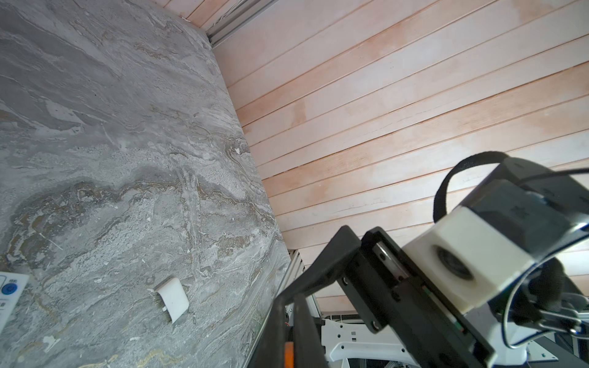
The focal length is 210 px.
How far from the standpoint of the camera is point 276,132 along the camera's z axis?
690 millimetres

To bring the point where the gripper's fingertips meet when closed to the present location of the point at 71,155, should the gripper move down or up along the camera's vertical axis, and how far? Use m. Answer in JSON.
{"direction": "up", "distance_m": 0.092}

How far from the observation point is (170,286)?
31.9 centimetres

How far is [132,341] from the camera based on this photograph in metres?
0.27

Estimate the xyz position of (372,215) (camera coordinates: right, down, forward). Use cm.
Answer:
(27.6, 7.8, 67.6)

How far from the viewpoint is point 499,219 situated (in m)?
0.09

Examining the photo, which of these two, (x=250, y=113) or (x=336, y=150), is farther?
(x=250, y=113)

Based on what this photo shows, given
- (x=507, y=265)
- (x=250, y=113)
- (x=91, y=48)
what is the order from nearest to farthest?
(x=507, y=265)
(x=91, y=48)
(x=250, y=113)

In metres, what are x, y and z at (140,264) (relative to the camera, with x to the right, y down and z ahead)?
(-0.213, 0.101, 0.298)

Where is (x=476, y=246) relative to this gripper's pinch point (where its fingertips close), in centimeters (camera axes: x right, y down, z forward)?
(8.3, -2.8, -0.4)

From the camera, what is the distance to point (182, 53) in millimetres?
485

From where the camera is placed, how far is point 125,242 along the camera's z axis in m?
0.29

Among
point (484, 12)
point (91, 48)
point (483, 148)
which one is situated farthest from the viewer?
point (483, 148)

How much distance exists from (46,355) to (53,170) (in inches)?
7.16

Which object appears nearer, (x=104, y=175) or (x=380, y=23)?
(x=104, y=175)

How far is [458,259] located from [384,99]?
1.878 ft

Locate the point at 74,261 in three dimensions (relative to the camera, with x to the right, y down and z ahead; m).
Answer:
(-0.247, 0.077, 0.238)

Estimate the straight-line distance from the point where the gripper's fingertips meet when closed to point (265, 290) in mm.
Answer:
500

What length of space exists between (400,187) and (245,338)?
559 millimetres

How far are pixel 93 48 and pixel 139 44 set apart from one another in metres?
0.10

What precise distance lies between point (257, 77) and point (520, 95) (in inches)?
26.75

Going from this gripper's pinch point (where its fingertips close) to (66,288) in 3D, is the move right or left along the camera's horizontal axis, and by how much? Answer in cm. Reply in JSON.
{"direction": "left", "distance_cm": 24.4}

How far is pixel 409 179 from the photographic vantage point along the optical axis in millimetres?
612

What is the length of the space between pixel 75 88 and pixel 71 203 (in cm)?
15.2

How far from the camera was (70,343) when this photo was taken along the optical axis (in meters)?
0.22

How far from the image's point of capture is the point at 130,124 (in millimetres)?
336

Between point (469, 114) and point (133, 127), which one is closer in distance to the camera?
point (133, 127)
